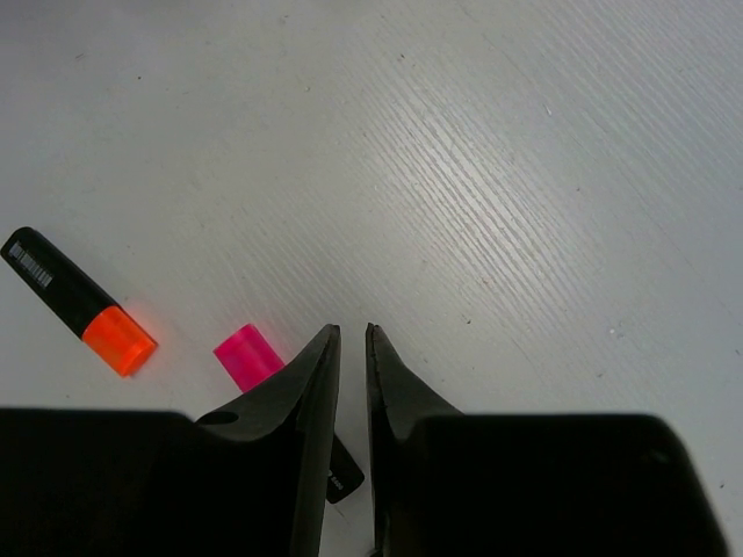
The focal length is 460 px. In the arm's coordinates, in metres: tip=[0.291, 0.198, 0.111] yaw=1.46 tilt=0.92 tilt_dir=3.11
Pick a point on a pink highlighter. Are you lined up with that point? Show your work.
Pink highlighter: pixel (249, 359)
Where the gripper would land if lowered straight down: (378, 320)
Error right in the image ≈ -0.067 m
Error up in the image ≈ -0.021 m
Image right, in the arm's axes = (cos(yaw), sin(yaw)) = (cos(1.46), sin(1.46)) = (0.111, 0.994)
Image up, in the arm's axes = (-sin(yaw), cos(yaw)) = (-0.994, 0.111)
Move = error right * image right + error up * image up = -0.067 * (0.111, 0.994) + (-0.021) * (-0.994, 0.111) = (0.013, -0.069) m
Goal = tip + move = (0.291, 0.198) + (0.013, -0.069) = (0.304, 0.129) m
Distance to move = sqrt(0.013^2 + (-0.069)^2) = 0.070 m
Lined up (within 0.02 m)? 0.070 >= 0.02, so no
